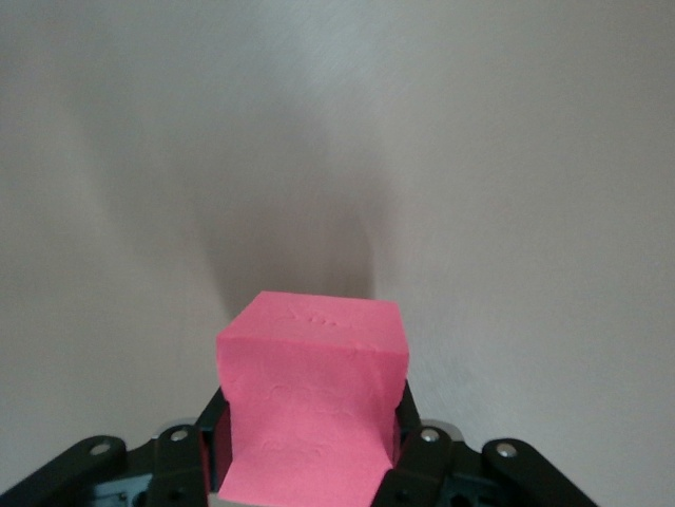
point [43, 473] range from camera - 9.7 cm
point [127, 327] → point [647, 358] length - 27.9 cm
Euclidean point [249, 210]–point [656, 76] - 20.8 cm
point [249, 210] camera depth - 20.8 cm
